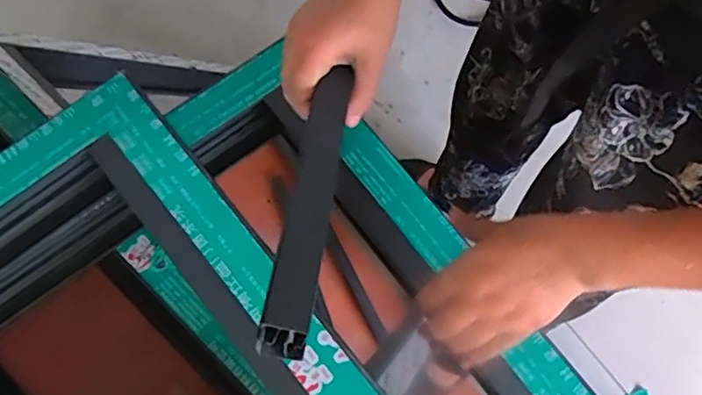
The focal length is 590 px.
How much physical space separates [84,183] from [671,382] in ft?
3.95

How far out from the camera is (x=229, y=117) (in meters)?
0.60

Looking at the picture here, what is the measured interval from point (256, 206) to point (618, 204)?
89.2 cm

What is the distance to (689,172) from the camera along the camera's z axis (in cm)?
50.0

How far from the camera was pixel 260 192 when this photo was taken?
52.49 inches

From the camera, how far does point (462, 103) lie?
893 millimetres

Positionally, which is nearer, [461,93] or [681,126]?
[681,126]

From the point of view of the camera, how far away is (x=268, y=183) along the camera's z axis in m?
1.35

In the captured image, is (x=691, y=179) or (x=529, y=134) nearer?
(x=691, y=179)

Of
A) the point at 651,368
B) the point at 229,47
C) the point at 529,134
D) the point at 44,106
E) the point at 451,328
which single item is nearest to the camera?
the point at 451,328

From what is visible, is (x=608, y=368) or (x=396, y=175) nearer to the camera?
(x=396, y=175)

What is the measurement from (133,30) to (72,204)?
1213 millimetres

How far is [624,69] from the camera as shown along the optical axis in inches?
18.63

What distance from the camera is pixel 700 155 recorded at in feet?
1.58

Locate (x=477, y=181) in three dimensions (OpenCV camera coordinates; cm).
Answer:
(23.5, -3.0, 108.8)

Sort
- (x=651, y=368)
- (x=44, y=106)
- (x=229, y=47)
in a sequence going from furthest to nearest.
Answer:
(x=229, y=47), (x=651, y=368), (x=44, y=106)

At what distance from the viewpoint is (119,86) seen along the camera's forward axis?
0.53m

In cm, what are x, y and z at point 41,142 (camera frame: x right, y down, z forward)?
(-26.9, -4.8, 51.1)

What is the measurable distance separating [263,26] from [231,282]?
118.2cm

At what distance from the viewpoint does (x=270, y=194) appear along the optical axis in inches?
52.97

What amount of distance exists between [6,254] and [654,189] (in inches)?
23.73

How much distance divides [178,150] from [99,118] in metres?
0.08

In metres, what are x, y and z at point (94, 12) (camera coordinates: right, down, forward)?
(-0.683, -0.492, 1.561)
